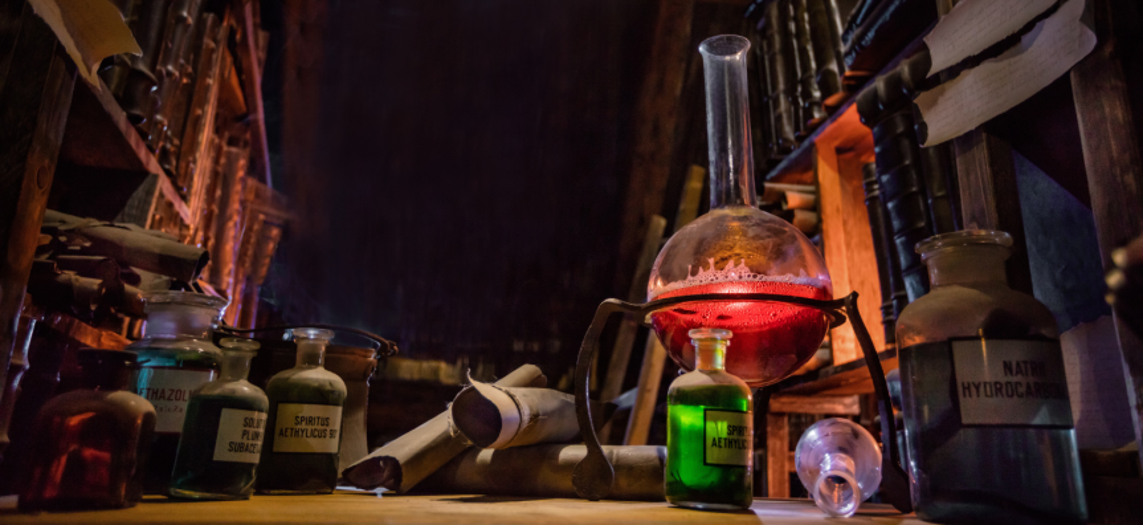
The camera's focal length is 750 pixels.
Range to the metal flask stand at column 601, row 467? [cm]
54.7cm
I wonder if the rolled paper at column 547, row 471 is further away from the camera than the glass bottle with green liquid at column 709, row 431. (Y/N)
Y
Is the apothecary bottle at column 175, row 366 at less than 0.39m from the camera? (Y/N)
N
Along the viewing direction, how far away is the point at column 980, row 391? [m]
0.446m
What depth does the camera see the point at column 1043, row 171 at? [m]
0.604m
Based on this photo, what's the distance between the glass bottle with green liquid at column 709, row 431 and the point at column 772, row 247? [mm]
166mm
